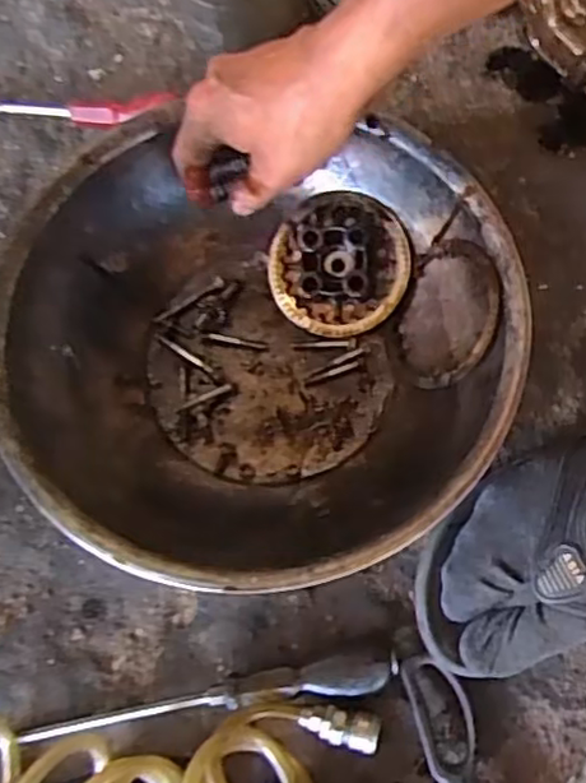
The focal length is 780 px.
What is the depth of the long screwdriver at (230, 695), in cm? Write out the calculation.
Edge pixels: (29, 728), (393, 676)
Actual span across the view ≈ 22.6 cm
Span in pixels = √((393 - 29)² + (728 - 676)²) = 368 px
Depth = focal length · actual span / span in pixels = 780 · 22.6 / 368 = 47.9 cm
